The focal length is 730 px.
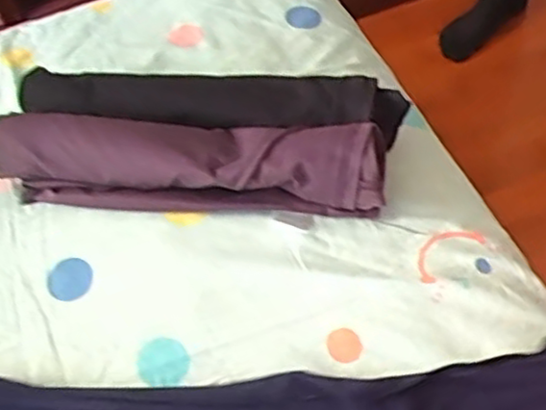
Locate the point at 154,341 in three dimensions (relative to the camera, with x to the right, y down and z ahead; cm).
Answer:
(-10.2, 11.6, 62.6)

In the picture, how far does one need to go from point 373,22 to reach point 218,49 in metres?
0.83

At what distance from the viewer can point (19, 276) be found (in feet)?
2.25

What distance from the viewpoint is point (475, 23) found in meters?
1.55

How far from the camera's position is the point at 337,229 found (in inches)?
27.02

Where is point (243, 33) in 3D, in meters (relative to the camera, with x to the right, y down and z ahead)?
(-0.035, -0.207, 0.879)

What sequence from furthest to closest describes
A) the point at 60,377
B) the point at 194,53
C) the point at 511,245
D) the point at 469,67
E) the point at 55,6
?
the point at 469,67 → the point at 55,6 → the point at 194,53 → the point at 511,245 → the point at 60,377

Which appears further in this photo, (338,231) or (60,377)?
(338,231)

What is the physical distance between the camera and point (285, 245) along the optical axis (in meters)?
0.67

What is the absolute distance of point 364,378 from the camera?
58.1 cm

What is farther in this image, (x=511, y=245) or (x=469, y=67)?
(x=469, y=67)

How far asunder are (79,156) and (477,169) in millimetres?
915

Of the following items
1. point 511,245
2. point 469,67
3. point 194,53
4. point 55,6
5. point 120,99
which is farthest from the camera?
point 469,67

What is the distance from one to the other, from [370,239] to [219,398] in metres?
0.20

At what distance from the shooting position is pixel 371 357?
600 millimetres

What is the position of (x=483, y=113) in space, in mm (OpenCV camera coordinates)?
(433, -189, 1496)

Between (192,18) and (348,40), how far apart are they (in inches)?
7.71

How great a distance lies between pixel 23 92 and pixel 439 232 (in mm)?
469

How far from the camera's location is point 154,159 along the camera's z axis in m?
0.69

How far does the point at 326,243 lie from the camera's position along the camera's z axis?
26.78 inches

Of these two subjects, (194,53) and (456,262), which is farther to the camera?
(194,53)

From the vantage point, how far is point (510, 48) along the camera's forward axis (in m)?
1.58

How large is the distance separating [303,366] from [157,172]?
0.23m
